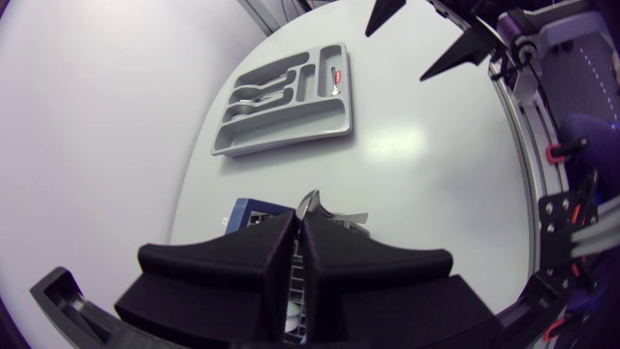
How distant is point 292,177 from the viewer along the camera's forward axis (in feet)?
1.457

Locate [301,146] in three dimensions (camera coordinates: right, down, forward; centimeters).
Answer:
(0.2, -2.4, 46.7)

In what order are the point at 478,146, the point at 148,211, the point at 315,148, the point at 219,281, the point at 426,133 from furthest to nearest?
the point at 148,211
the point at 315,148
the point at 426,133
the point at 478,146
the point at 219,281

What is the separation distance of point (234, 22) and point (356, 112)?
92.5 centimetres

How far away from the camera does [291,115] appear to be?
49.4cm

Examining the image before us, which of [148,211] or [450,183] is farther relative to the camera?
[148,211]

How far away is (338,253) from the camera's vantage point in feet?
0.159

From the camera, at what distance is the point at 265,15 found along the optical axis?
2.523 ft

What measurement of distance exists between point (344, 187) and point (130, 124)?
0.638 meters

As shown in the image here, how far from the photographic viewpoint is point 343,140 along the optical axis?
420 millimetres

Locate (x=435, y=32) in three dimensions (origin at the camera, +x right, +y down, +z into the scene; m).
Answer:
(0.339, -0.317, 0.410)

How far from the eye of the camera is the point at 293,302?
8.27 inches

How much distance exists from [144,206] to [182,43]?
619 mm

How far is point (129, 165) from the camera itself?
1.678 feet

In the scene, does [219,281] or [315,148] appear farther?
[315,148]

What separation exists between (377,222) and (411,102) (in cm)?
23.6

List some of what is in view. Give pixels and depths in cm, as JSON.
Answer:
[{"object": "cutlery basket", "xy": [254, 210], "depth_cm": 19.7}]

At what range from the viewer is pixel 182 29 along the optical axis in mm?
684
